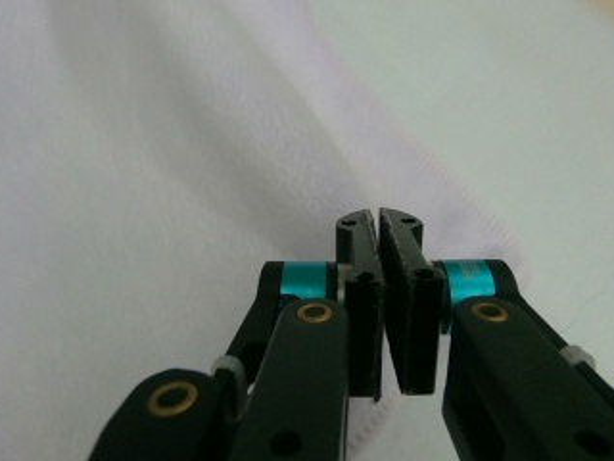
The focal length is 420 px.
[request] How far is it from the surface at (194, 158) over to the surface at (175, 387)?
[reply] Just about 0.149 meters.
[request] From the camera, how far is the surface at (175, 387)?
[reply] Maybe 0.059 meters.
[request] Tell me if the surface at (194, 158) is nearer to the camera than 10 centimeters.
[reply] no
